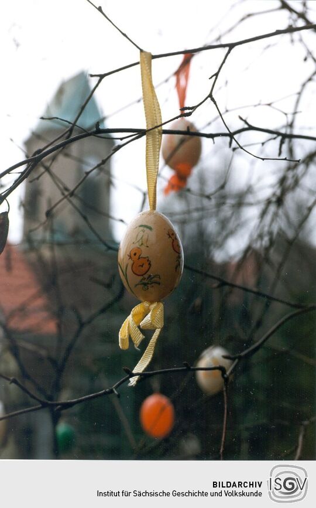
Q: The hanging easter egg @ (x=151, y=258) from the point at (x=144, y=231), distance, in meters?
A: 0.018 m.
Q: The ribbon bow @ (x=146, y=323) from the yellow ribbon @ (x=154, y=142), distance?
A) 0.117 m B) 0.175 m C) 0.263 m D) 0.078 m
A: A
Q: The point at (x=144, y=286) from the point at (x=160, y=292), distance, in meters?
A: 0.011 m.
